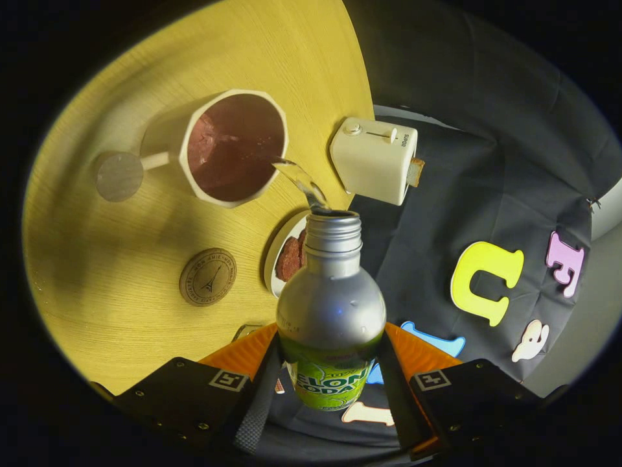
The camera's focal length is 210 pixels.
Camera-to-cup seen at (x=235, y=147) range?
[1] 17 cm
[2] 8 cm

[1] 17 cm

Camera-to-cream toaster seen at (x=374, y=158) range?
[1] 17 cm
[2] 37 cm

[2] 37 cm

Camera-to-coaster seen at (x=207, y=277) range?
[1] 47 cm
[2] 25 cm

[2] 25 cm

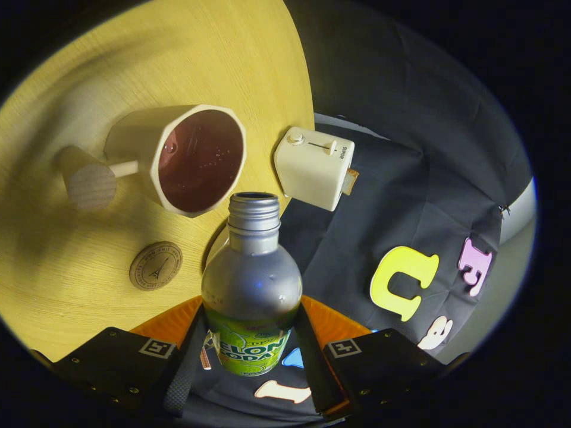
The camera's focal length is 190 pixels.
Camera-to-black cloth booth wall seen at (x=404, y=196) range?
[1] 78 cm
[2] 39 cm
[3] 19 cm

[1] 78 cm

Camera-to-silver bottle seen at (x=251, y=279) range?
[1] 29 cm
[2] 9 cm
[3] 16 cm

[2] 9 cm

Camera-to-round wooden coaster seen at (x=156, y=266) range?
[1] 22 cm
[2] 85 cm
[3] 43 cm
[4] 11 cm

[1] 22 cm

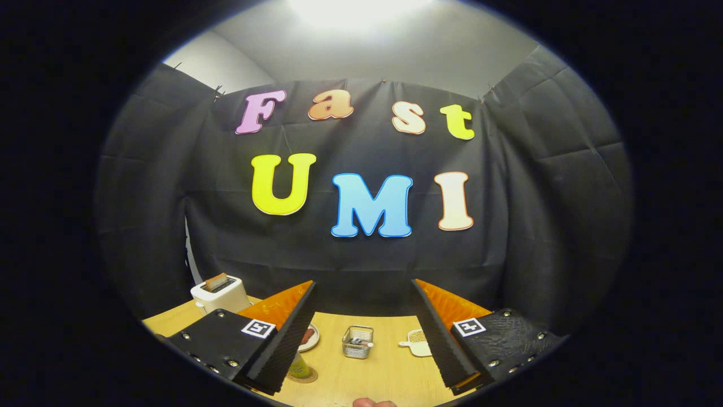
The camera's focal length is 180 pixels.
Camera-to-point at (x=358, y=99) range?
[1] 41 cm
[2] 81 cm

[2] 81 cm

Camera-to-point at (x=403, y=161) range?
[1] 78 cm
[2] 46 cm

[1] 78 cm

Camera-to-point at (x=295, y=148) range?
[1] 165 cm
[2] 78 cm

[2] 78 cm

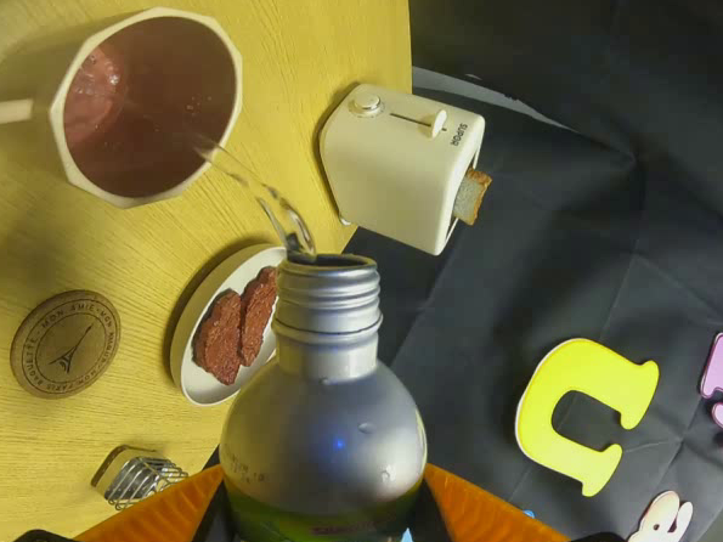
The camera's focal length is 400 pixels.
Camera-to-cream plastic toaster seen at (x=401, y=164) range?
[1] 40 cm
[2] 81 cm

[1] 40 cm

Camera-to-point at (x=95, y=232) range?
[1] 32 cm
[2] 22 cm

[2] 22 cm

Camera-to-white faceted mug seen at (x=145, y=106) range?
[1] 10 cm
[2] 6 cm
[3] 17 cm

[3] 17 cm

